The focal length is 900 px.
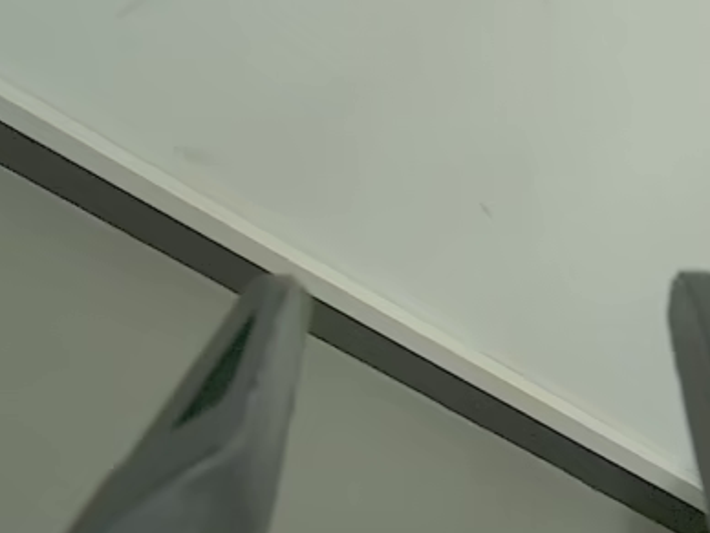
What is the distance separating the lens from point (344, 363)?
776mm

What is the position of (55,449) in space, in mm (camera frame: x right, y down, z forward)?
(-190, 117, 607)

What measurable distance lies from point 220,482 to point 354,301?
65.7cm

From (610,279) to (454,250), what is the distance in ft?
0.410

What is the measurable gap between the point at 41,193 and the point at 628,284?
0.464 m

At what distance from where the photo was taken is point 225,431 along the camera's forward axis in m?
0.085

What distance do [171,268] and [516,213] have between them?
28.4cm

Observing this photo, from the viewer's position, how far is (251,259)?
0.726 metres

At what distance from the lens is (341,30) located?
600 millimetres

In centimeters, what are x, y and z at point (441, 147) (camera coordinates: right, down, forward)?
(6.4, -8.7, 64.3)

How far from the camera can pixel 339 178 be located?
2.224ft

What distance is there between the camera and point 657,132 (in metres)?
0.599

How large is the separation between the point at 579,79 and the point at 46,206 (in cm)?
41.8

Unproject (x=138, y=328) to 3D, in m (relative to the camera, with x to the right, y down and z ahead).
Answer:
(-0.159, 0.046, 0.696)

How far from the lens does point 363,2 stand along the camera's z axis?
0.585 meters

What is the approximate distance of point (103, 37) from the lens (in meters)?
0.641

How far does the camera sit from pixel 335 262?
731 millimetres

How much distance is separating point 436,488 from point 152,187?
330 mm
